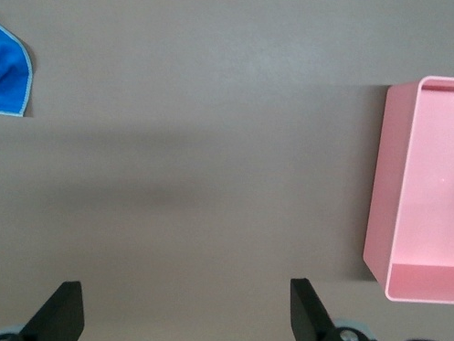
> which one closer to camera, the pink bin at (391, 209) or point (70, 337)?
point (70, 337)
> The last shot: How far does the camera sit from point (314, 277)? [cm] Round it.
63 centimetres
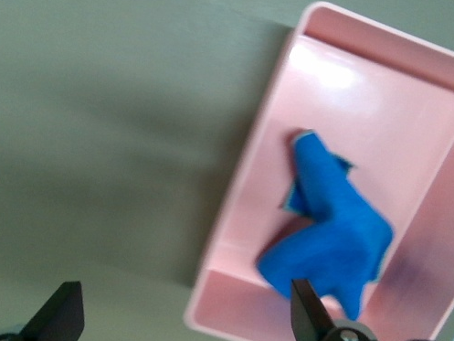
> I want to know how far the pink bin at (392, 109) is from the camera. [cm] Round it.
40 centimetres
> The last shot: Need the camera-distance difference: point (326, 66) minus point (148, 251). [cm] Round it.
-6 centimetres
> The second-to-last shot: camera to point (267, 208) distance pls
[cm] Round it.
60 centimetres
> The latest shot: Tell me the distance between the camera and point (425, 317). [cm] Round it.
40 centimetres
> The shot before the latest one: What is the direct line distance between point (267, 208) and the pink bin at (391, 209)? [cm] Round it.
19 centimetres
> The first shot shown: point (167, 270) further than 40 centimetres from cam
yes
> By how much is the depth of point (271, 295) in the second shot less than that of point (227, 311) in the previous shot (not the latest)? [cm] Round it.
19 centimetres
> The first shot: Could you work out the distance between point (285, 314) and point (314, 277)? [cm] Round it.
9 centimetres
